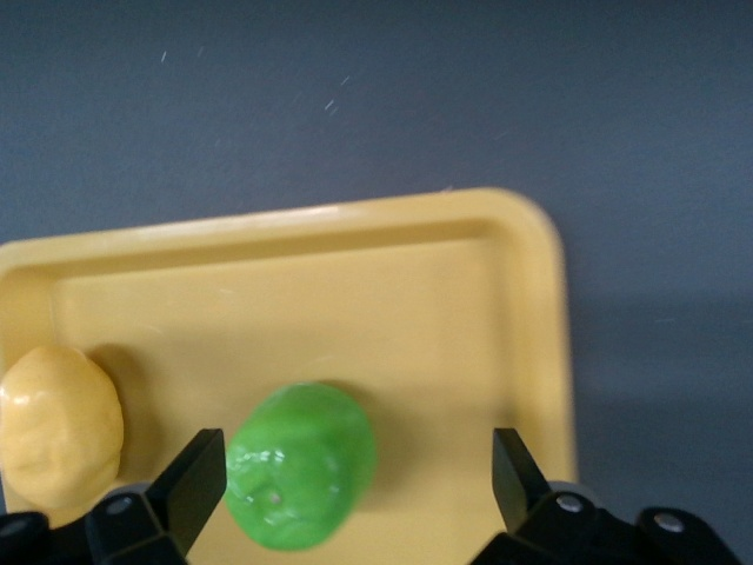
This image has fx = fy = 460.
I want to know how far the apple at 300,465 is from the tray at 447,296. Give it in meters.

Roughly 0.116 m in a straight line.

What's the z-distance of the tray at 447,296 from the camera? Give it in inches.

Estimated at 10.0 in.

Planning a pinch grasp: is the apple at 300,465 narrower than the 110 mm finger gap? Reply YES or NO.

YES

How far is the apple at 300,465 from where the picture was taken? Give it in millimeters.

It's roughly 201 mm from the lens.

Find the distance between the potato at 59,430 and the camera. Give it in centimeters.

Estimated at 23.6 cm.

